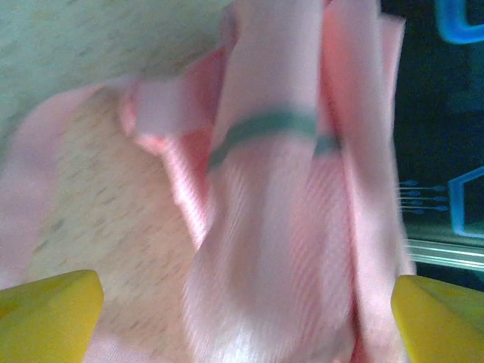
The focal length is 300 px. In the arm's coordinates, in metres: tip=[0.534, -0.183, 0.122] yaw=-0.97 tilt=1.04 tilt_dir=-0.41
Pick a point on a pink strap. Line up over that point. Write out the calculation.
Pink strap: pixel (271, 226)
Where the gripper would land: (83, 246)
Offset right in the image ≈ 0.017 m
Offset up in the image ≈ 0.019 m
Image right, in the arm's axes = (cos(yaw), sin(yaw)) = (cos(-0.97), sin(-0.97)) = (0.565, -0.825)
Image up, in the arm's axes = (-sin(yaw), cos(yaw)) = (0.825, 0.565)
Move = offset right * image right + offset up * image up = 0.017 * (0.565, -0.825) + 0.019 * (0.825, 0.565) = (0.025, -0.003) m
New position = tip + move = (0.534, -0.183) + (0.025, -0.003) = (0.559, -0.186) m
Distance to move = sqrt(0.025^2 + (-0.003)^2) = 0.025 m
Lined up before moving (within 0.02 m)? 0.025 >= 0.02, so no
